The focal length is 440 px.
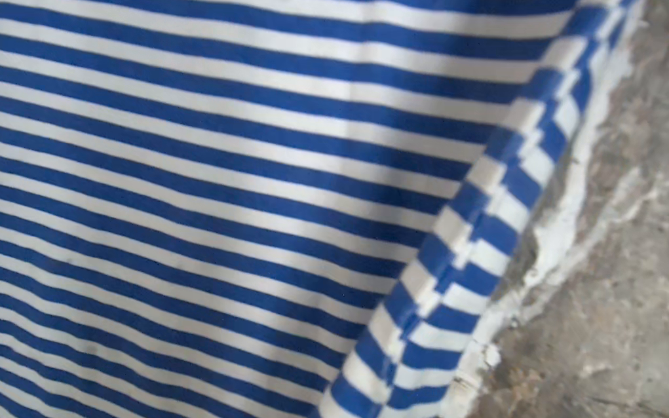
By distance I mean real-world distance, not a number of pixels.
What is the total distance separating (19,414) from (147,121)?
119 mm

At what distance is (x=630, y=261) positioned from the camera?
0.115 meters

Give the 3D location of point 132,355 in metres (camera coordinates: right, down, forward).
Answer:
(-0.070, 0.047, 0.144)

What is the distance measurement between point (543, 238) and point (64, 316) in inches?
6.16

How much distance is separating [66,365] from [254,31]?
12.6cm

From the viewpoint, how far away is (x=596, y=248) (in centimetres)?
11.6

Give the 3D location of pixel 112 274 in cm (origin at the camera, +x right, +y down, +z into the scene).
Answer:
(-7.5, 2.1, 14.3)

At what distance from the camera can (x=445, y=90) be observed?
0.117 m

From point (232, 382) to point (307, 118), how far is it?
0.081m

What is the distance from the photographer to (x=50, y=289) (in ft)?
0.490

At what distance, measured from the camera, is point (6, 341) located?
156 millimetres

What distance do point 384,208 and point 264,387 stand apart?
0.065m

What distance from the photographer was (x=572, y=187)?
0.117 metres

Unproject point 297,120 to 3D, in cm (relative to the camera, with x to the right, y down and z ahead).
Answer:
(-1.1, -2.2, 12.4)

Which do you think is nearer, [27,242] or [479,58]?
[479,58]

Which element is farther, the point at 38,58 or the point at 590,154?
the point at 38,58

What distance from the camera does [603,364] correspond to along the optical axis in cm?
11.7

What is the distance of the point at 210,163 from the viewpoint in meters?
0.132

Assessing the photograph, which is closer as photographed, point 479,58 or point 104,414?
point 479,58

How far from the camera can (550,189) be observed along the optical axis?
0.118 m
